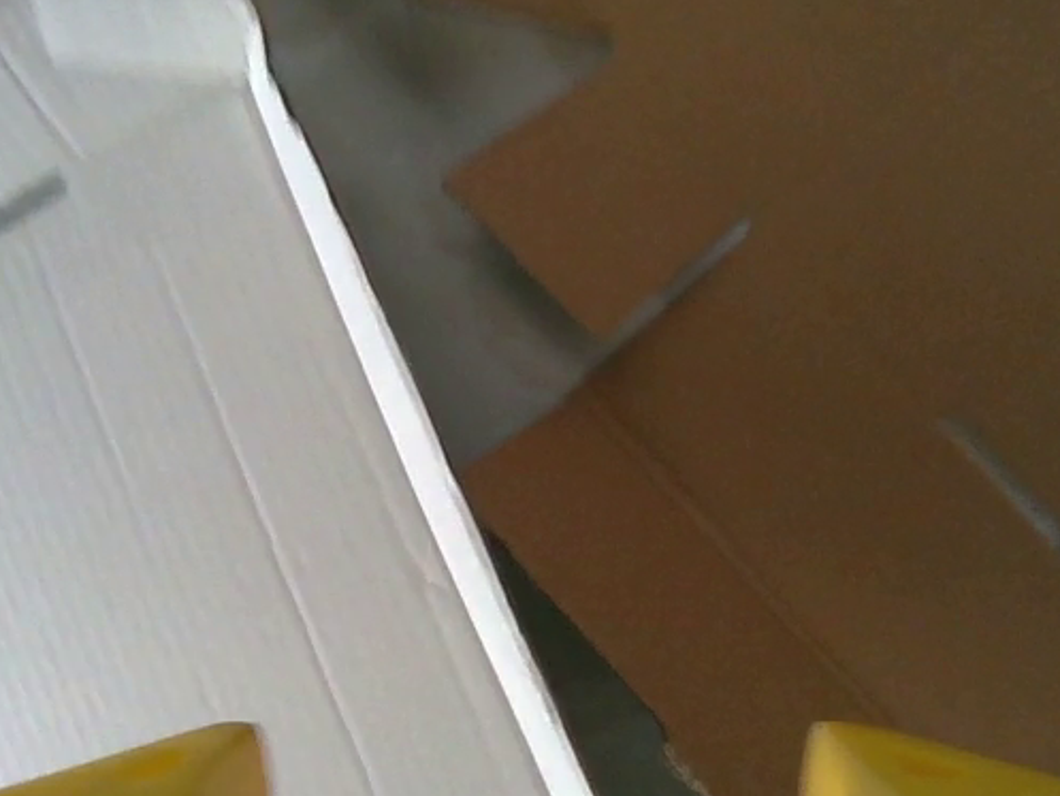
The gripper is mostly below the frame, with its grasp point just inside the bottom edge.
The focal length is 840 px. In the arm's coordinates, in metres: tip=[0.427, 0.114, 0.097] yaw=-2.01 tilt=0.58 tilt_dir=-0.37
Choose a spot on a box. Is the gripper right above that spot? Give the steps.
Box: pixel (156, 498)
Where the gripper would land: (554, 667)
Error right in the image ≈ -0.086 m
Error up in the image ≈ 0.037 m
Image right, in the arm's axes = (cos(yaw), sin(yaw)) = (cos(-2.01), sin(-2.01)) = (-0.425, -0.905)
Image up, in the arm's axes = (-sin(yaw), cos(yaw)) = (0.905, -0.425)
Move = error right · image right + error up · image up = -0.086 · (-0.425, -0.905) + 0.037 · (0.905, -0.425) = (0.070, 0.062) m
Target = tip + move = (0.427, 0.114) + (0.070, 0.062) = (0.497, 0.176) m
Distance to move = √(0.070² + 0.062²) = 0.094 m
Lined up (within 0.02 m)? 0.094 ≥ 0.02, so no
